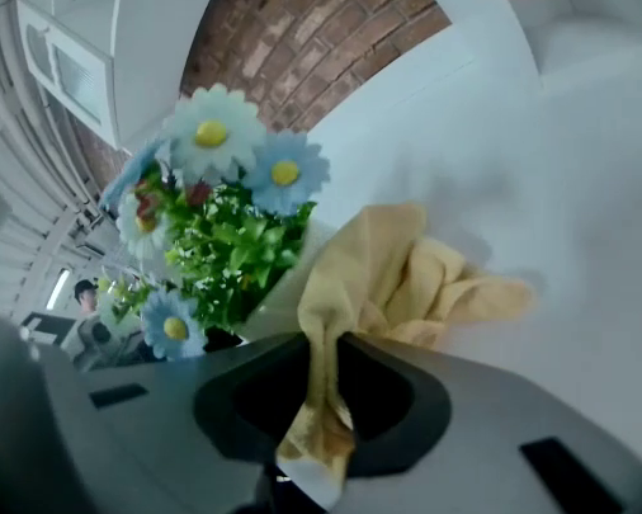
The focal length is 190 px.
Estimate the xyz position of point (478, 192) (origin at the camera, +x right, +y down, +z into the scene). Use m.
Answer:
(0.159, -0.062, 0.152)

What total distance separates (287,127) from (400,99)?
0.369 meters

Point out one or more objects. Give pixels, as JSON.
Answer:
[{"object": "cloth", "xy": [406, 277]}]

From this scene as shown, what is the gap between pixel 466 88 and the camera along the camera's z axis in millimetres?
191

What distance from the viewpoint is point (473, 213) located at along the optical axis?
0.495ft

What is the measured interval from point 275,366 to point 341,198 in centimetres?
29.1

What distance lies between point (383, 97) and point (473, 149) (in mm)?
283

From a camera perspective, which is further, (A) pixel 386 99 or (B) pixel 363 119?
(B) pixel 363 119

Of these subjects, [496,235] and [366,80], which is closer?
[496,235]

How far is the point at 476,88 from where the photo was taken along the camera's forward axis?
0.575 ft

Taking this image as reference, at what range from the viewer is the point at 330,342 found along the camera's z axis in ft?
0.329

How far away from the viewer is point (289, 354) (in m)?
0.083

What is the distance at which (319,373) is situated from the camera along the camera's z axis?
0.098 metres

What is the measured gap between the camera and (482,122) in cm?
15.8

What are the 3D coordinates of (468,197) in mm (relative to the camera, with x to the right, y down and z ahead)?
(151, -58, 160)

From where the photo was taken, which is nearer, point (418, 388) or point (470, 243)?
point (418, 388)

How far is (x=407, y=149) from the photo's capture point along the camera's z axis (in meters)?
0.251

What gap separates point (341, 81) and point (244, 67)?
0.293 meters
